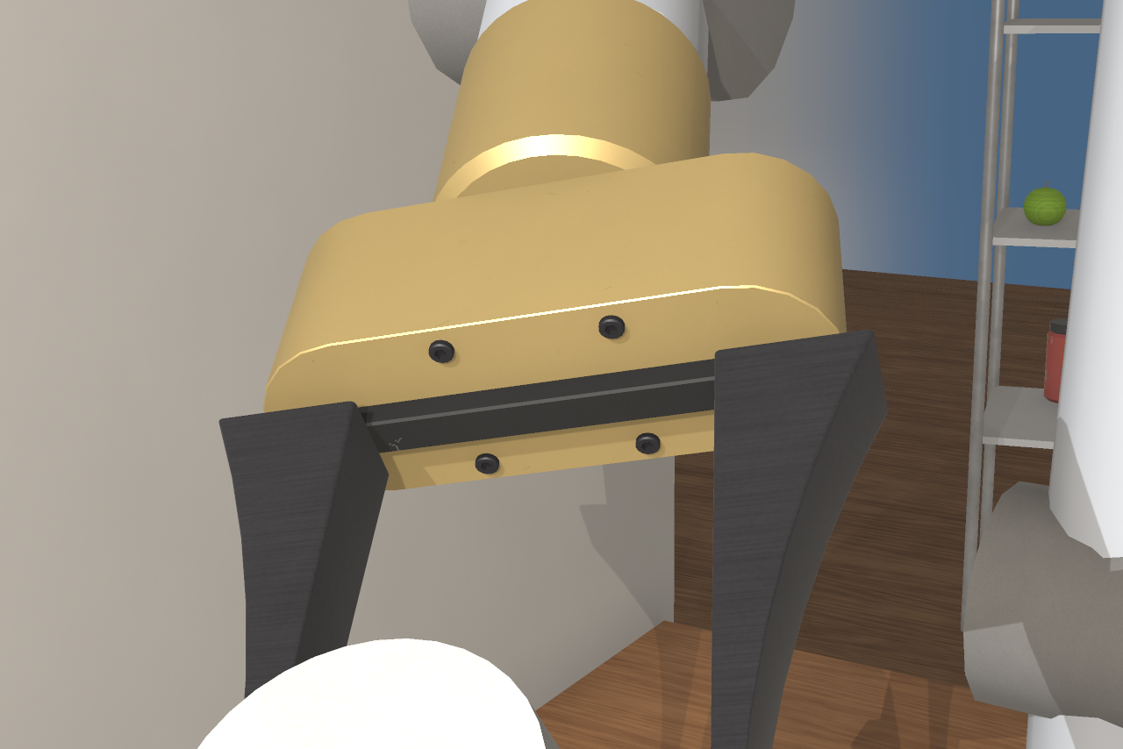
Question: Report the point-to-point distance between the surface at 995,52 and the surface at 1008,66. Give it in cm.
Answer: 32.1 cm

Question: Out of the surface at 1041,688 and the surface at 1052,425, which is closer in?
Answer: the surface at 1041,688

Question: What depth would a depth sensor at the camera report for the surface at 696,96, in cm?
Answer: 37.2 cm

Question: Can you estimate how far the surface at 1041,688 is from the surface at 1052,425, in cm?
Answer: 204.3 cm

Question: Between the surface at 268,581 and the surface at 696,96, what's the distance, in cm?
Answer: 15.6 cm

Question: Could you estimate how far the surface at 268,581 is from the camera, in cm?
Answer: 28.8 cm

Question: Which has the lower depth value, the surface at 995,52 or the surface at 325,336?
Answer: the surface at 325,336

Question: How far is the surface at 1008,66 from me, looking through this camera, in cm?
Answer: 257.5 cm

